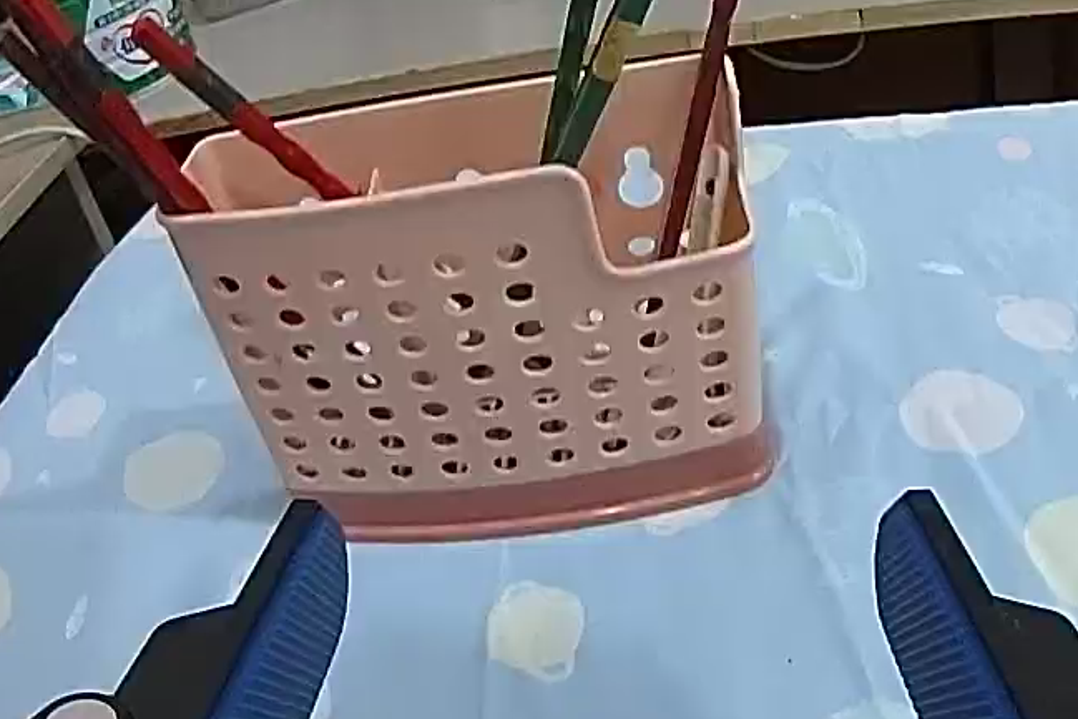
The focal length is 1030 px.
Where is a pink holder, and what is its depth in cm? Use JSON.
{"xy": [452, 354], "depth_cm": 32.4}
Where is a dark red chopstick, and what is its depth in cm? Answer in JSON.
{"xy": [156, 40], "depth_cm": 26.1}
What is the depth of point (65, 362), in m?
0.50
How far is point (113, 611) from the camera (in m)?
0.35
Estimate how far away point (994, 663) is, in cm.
8.4
